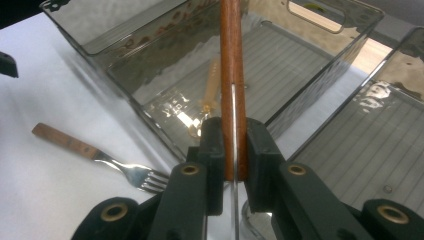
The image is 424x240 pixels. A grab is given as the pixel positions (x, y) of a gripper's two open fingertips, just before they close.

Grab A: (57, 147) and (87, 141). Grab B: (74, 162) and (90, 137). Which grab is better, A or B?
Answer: B

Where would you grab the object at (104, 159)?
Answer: [[62, 157], [82, 132]]

